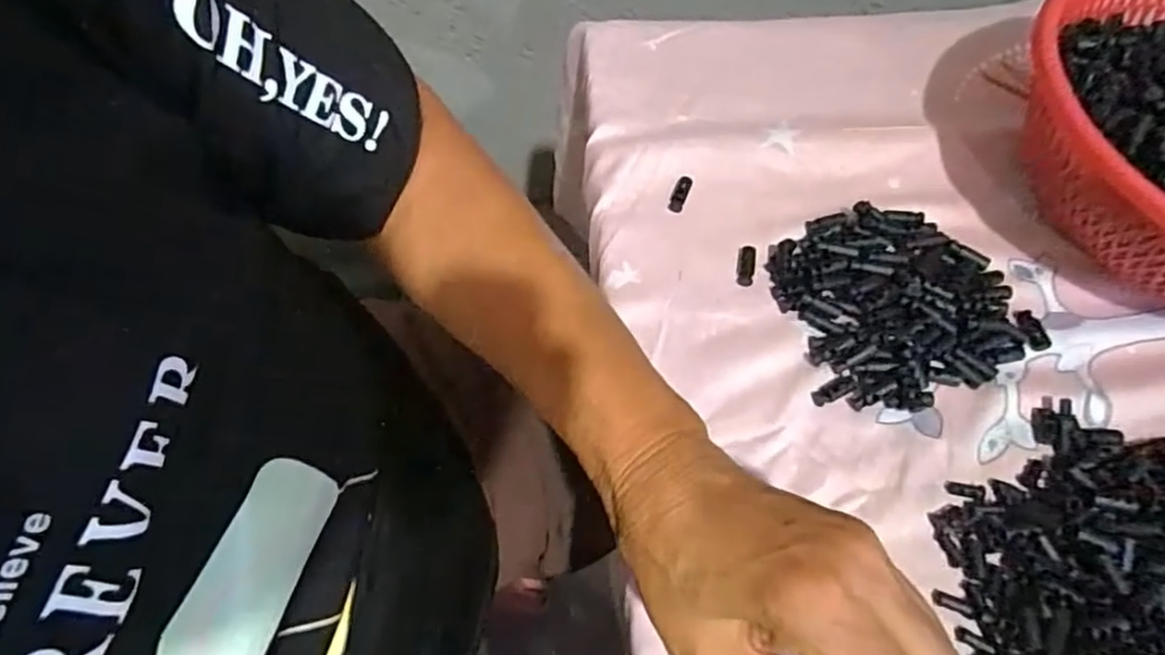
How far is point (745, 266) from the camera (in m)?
0.402
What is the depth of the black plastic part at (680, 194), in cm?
43.1
